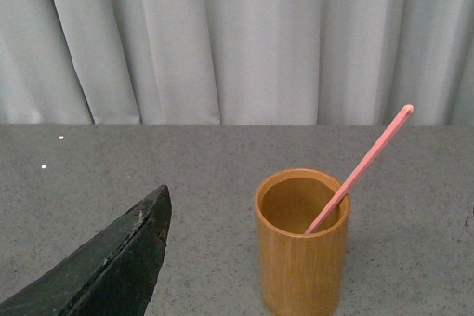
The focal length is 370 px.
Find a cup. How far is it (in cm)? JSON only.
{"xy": [299, 265], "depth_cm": 29.2}
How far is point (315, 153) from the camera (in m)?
0.576
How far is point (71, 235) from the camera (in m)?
0.437
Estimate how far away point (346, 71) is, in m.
0.627
